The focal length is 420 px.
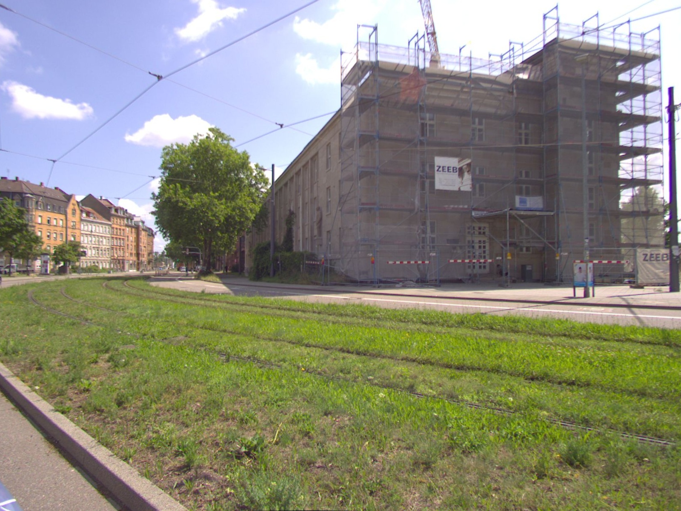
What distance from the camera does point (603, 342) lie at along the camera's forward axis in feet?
25.6

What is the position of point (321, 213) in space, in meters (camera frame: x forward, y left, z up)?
(36.52, 1.70, 3.53)

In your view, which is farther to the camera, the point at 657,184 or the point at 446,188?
the point at 657,184

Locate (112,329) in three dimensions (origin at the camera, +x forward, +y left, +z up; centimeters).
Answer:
(957, 534, -168)

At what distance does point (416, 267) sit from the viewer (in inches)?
1034

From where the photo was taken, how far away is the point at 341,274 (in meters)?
31.0

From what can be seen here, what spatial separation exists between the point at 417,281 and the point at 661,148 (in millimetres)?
18529

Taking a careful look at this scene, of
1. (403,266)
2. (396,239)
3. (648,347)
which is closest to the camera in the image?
(648,347)

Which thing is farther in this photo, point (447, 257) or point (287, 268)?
point (287, 268)

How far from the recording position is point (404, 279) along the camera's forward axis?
26.2 metres

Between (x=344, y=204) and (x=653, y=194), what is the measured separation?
1990 centimetres

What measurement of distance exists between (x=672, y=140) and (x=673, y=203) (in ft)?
8.89

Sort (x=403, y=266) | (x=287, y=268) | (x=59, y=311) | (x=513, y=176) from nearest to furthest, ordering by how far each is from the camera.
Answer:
(x=59, y=311), (x=403, y=266), (x=513, y=176), (x=287, y=268)

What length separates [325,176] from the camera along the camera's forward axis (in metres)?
35.3

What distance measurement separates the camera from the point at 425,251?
2483 cm

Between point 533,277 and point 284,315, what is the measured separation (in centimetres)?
2221

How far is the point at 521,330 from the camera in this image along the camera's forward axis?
9.35m

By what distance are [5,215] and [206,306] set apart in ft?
173

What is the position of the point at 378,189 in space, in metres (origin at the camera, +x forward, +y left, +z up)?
(24.10, -2.11, 3.59)

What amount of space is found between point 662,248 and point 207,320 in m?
30.0

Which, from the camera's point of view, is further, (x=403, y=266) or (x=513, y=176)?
(x=513, y=176)

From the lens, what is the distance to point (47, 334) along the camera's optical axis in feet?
27.1

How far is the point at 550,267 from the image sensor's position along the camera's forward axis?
28.8 meters
